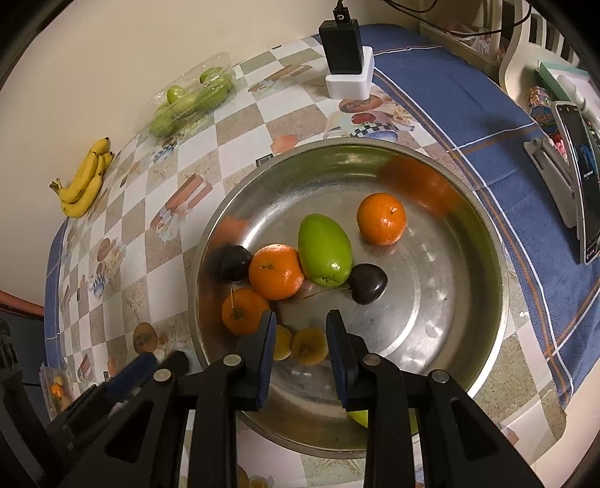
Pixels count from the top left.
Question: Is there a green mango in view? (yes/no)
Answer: yes

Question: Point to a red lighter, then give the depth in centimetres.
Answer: There isn't a red lighter in this view.

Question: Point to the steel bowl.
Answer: <484, 271>

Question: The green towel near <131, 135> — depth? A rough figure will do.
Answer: I don't see any green towel in this image.

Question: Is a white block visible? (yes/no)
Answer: yes

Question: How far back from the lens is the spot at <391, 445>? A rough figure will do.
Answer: 4 centimetres

